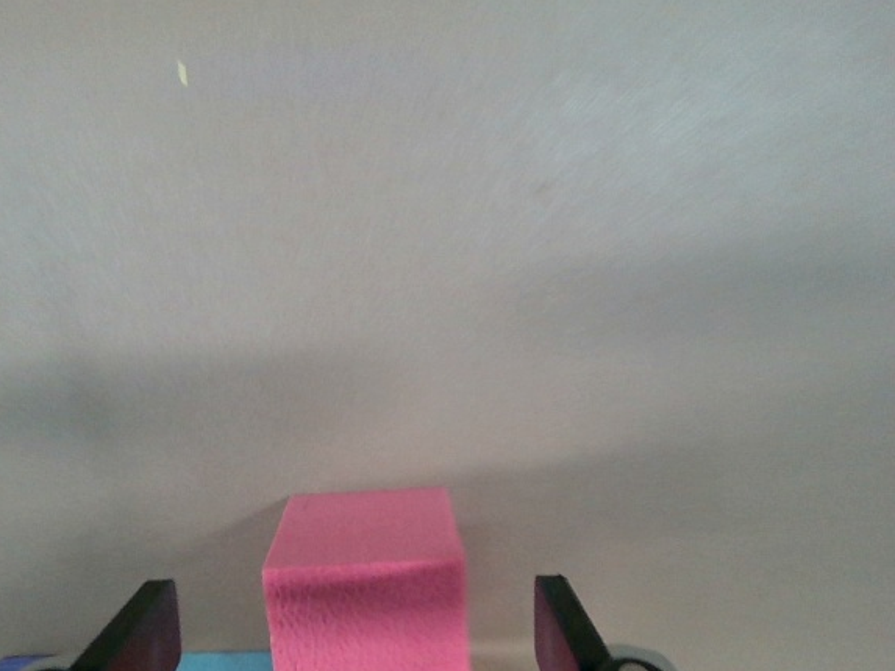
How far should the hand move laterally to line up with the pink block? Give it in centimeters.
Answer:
right: 0.2 centimetres
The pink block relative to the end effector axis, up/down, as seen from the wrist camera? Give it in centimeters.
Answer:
up: 0.4 centimetres
